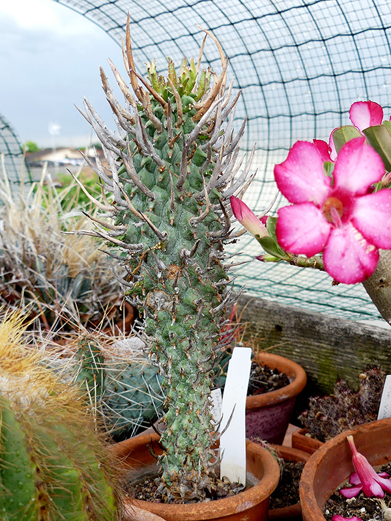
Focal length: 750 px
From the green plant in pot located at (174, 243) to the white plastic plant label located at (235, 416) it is 142 mm.
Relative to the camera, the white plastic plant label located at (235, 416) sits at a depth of 518 mm.
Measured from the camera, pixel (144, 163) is 448 mm away.
